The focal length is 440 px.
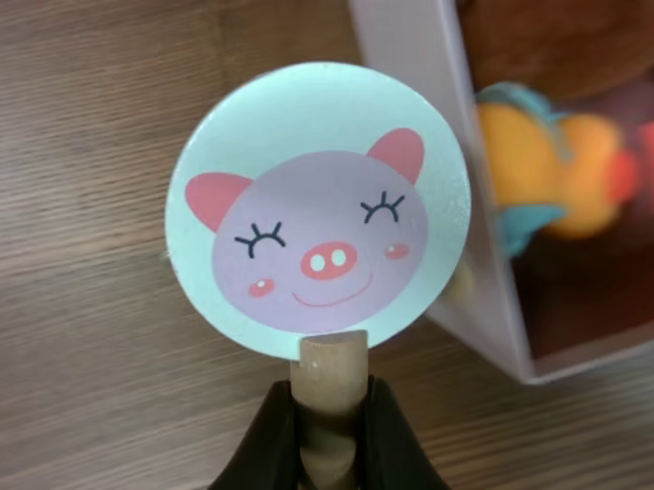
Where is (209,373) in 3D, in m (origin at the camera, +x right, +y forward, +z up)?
(-0.057, 0.214, -0.062)

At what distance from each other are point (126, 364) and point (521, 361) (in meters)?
0.17

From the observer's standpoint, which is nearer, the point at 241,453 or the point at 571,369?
the point at 241,453

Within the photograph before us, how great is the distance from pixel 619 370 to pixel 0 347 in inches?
12.28

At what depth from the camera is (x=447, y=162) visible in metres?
0.08

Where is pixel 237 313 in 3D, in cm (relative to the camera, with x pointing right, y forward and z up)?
(-1.5, 7.6, -1.2)

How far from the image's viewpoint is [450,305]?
0.607 feet

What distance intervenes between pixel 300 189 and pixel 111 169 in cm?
16.1

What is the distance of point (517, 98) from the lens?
162mm

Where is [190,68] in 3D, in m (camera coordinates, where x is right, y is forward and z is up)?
(-0.062, 0.199, 0.079)

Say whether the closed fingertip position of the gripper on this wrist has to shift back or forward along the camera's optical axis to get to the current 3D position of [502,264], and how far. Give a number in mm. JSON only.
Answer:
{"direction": "forward", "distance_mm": 41}

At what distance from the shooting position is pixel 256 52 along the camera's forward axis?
0.20 metres

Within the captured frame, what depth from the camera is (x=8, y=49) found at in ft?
0.63

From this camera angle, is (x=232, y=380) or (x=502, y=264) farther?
(x=232, y=380)

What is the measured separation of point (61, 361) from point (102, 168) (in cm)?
9.2

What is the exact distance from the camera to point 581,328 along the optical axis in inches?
6.16

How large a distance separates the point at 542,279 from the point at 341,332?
0.590 ft

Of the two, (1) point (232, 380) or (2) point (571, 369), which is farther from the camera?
(1) point (232, 380)

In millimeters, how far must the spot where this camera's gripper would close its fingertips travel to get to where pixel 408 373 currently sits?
139

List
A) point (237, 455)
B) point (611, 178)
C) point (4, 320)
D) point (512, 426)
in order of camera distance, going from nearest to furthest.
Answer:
point (237, 455), point (611, 178), point (4, 320), point (512, 426)

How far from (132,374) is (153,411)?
2.1cm

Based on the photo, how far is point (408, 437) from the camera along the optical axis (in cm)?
6.8

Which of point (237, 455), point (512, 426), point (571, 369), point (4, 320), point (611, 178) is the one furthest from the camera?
point (512, 426)

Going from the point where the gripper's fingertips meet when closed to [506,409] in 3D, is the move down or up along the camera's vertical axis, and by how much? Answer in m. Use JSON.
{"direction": "down", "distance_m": 0.053}

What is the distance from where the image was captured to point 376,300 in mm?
80

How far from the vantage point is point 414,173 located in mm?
75

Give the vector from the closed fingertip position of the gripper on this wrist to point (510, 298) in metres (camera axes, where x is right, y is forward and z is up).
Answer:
(0.057, 0.042, 0.017)
